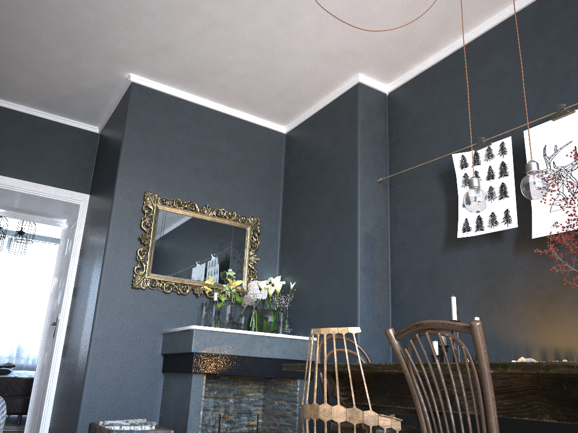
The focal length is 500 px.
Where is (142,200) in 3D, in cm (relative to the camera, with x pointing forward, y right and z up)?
(394, -115, 19)

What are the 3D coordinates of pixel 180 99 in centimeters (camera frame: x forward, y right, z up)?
(433, -94, 108)

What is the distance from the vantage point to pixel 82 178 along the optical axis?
191 inches

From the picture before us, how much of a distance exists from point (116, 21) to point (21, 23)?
0.71 m

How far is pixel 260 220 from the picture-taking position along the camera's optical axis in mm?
4454

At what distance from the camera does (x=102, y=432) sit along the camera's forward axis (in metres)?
3.05

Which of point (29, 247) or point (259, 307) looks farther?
point (29, 247)

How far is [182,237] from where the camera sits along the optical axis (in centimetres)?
403

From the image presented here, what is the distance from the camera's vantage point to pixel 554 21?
2935mm

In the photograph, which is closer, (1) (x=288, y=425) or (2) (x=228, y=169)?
(1) (x=288, y=425)

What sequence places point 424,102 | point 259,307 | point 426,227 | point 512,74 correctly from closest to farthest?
point 512,74 < point 426,227 < point 424,102 < point 259,307

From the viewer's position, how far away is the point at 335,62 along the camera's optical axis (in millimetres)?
3842

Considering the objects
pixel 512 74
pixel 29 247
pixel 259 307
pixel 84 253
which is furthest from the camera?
pixel 29 247

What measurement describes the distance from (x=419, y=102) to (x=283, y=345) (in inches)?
82.0

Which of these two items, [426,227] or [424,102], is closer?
[426,227]

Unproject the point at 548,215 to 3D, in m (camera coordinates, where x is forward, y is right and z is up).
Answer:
(2.61, 1.36, 0.05)

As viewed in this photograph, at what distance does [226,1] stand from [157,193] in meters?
1.56

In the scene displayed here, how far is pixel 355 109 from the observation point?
3.95 meters

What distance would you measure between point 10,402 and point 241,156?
3.86 m

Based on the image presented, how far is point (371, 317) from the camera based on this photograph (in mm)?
3495

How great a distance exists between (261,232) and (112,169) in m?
1.35

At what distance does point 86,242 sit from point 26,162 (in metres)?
0.96

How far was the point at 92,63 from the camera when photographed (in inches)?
158
